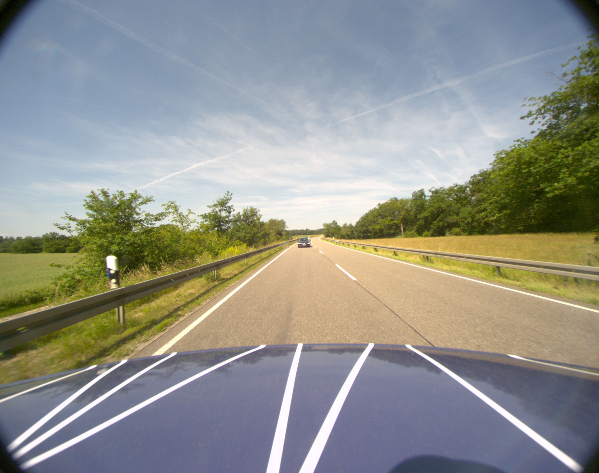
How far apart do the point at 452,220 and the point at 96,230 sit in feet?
314

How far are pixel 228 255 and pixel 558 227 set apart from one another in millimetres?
67436

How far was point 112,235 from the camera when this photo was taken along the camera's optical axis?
9.85 m

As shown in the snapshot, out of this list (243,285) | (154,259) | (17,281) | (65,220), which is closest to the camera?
(243,285)

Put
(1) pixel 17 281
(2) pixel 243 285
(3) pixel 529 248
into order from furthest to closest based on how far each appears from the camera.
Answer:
(3) pixel 529 248 → (1) pixel 17 281 → (2) pixel 243 285

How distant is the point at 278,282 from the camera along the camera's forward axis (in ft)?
26.1

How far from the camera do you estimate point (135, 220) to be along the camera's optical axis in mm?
12360

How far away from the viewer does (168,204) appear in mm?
13472

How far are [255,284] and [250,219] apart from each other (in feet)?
115

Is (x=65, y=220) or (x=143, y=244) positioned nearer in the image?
(x=65, y=220)

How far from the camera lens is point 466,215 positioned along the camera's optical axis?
6325cm

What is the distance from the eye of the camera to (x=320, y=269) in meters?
10.6

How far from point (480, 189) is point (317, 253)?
7148 cm

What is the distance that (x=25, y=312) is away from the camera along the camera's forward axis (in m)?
13.7

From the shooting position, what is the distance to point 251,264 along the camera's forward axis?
12.8 metres

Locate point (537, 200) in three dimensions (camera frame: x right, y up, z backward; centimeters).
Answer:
(1080, 174, -959)

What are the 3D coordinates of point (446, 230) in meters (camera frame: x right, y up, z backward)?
(53.02, 3.04, -76.38)

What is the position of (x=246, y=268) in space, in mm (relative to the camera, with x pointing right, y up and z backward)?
(-2900, -1577, -11131)

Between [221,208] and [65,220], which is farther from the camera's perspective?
[221,208]

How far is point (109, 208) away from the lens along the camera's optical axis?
9.76m

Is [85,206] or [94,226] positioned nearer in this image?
[85,206]

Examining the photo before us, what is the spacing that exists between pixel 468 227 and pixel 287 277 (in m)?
82.6

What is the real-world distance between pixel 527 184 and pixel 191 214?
16943mm
